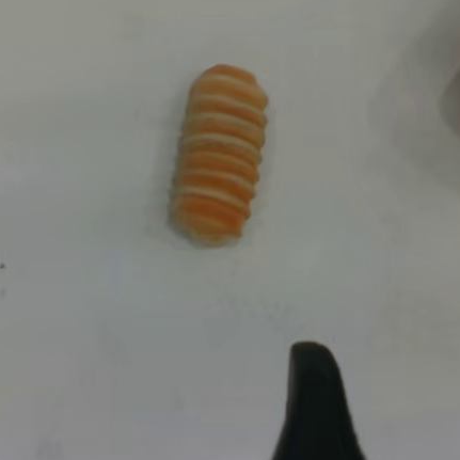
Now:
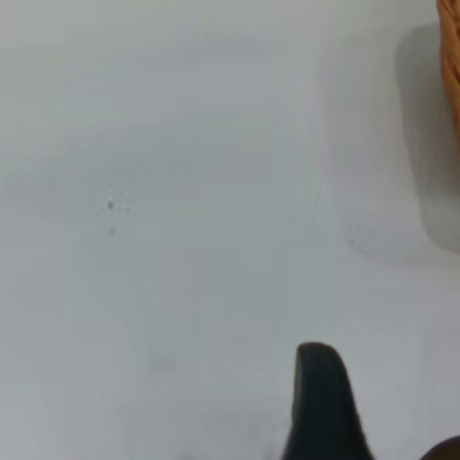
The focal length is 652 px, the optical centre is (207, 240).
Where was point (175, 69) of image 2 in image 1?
[86, 122]
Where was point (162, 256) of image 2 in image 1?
[56, 324]
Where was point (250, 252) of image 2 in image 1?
[155, 324]
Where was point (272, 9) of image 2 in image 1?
[193, 70]
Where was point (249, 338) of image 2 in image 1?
[148, 423]
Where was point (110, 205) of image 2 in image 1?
[0, 263]
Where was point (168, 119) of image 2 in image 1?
[74, 173]
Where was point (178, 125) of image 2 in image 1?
[85, 181]
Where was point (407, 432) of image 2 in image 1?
out of view
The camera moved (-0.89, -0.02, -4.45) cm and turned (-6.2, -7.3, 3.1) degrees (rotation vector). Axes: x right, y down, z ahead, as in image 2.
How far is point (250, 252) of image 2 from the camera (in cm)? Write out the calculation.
Match in image 1: (155, 324)
Lens distortion: small
Without the rotation = (155, 324) rotated by (6.2, 7.3, -3.1) degrees = (241, 253)
Shift in x = 241 − 250 = -9 px, too small to triangulate
Depth by eye ≈ 51.3 cm
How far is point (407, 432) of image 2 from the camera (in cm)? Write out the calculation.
Match in image 1: out of view, so can't triangulate
Depth by eye ≈ 46.9 cm
